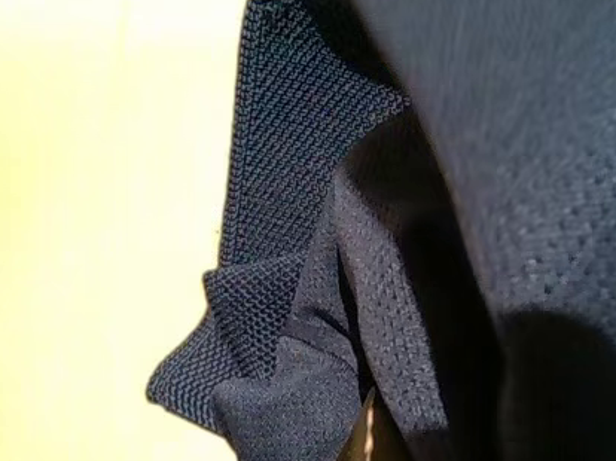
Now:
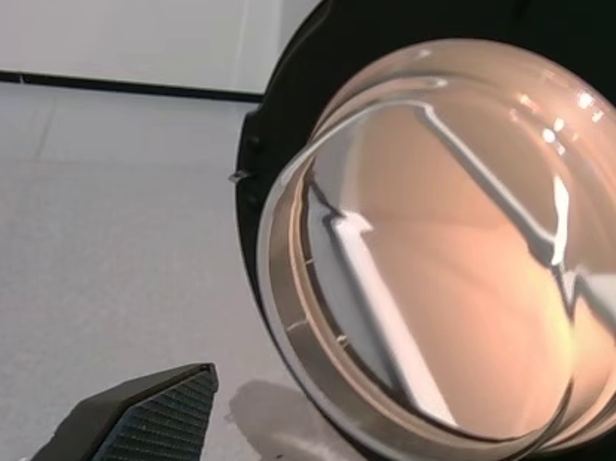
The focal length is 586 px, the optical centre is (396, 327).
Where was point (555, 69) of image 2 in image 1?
out of view
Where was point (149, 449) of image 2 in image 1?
on the gripper
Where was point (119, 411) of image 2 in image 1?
on the gripper
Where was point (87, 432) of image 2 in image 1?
on the gripper
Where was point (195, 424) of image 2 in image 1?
on the gripper
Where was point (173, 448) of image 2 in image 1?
on the gripper
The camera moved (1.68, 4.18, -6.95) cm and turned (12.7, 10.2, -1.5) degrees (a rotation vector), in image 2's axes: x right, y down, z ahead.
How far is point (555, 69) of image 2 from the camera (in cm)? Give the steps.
Same point in image 1: out of view, so can't triangulate
Depth by eye ≈ 28.8 cm
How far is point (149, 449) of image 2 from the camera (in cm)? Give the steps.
Same point in image 1: it moves with the camera, so can't triangulate
Depth by eye ≈ 8.7 cm
